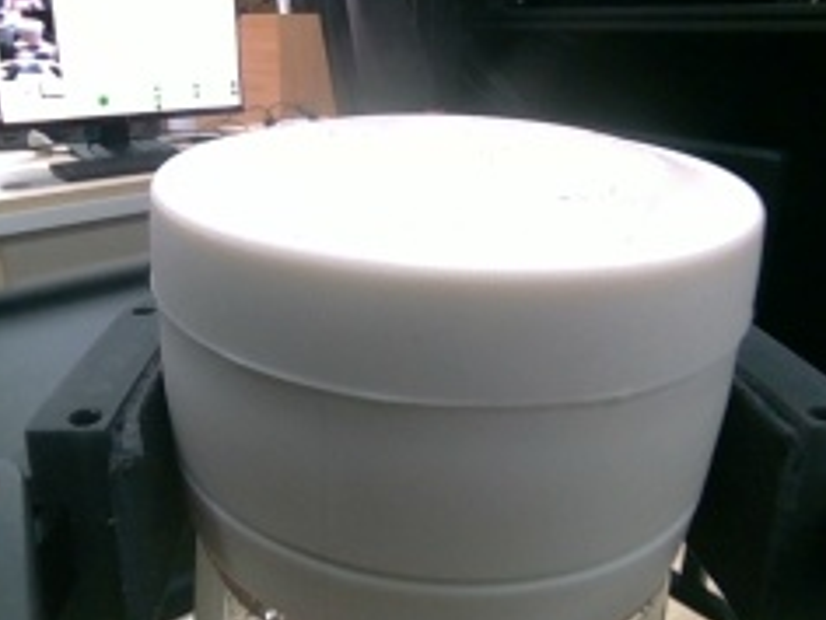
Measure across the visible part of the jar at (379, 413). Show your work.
Physical span ~ 5.2 cm
Opposite edges: (173, 413), (722, 413)
Span in the image = 722 - 173 = 549 px
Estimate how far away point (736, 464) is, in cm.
8.0
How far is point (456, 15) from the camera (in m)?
1.50
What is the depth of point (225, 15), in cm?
187.4
